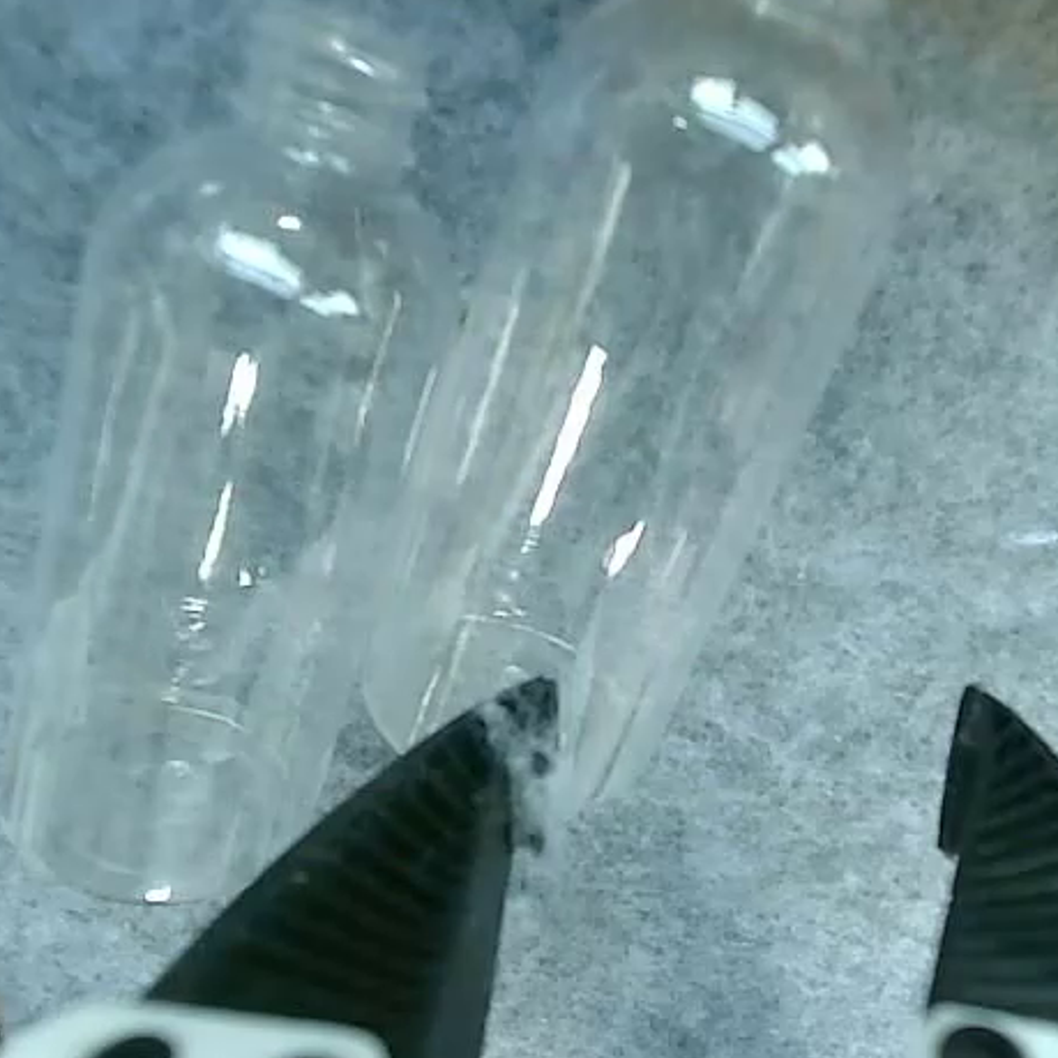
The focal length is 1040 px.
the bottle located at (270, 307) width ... 4.7 centimetres
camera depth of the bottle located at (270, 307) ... 14.3 centimetres
